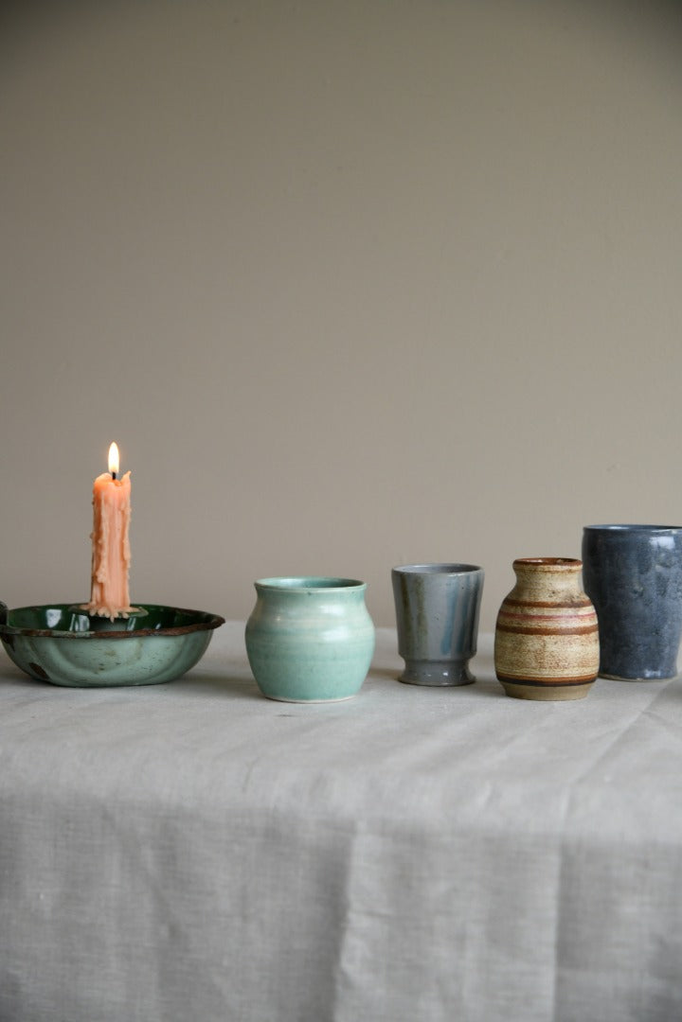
Q: The striped stoneware vase: how wide, in inches? A rough figure will do.
A: 3 inches
Q: The green ceramic pot @ (310, 639): how wide, in inches? A rough figure will do.
A: 3 inches
Q: For the log: distance between the green ceramic pot @ (310, 639) and the lit candle @ (111, 544), in inches? A rough figure will do.
A: 6 inches
Q: What size is the grey glazed beaker @ (437, 621) along its longest edge, in inches? A rough figure will do.
A: 3 inches
Q: I need the length of the lit candle @ (111, 544). Measure in inches. A rough figure will do.
A: 5 inches
Q: Before I pick it up, is the grey glazed beaker @ (437, 621) wider than 4 inches? Return a boolean.
A: false
